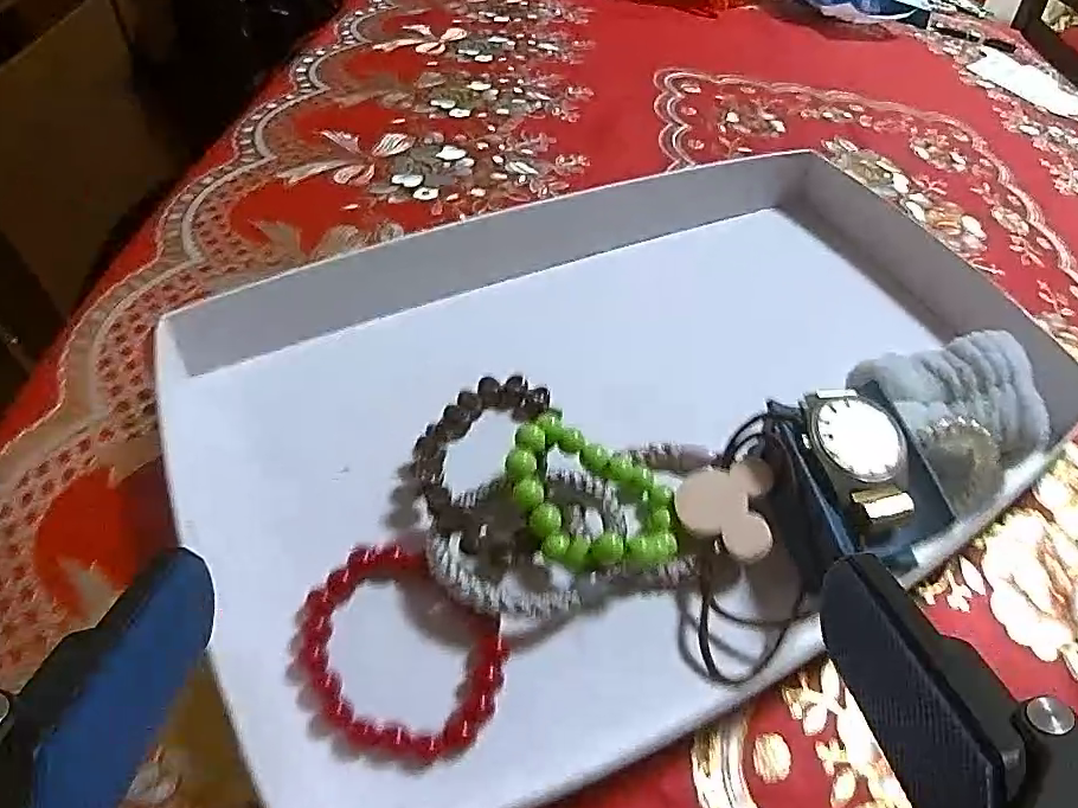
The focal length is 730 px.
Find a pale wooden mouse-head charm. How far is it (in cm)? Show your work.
Location: (722, 501)
Edge pixels: (675, 512), (754, 510)
Span in pixels = √((754 - 675)² + (512 - 510)²) = 79 px
True span ≈ 2.5 cm
Distance from the camera = focal length × true span / span in pixels = 730 × 2.5 / 79 = 23.1 cm
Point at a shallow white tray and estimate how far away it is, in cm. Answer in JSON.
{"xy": [289, 395], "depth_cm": 27.6}
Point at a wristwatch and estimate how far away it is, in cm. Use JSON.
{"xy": [860, 443], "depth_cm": 21.4}
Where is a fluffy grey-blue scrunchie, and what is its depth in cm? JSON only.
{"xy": [958, 395], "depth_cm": 23.5}
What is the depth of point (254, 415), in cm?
26.8
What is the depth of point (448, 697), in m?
0.19
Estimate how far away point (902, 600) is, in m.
0.09
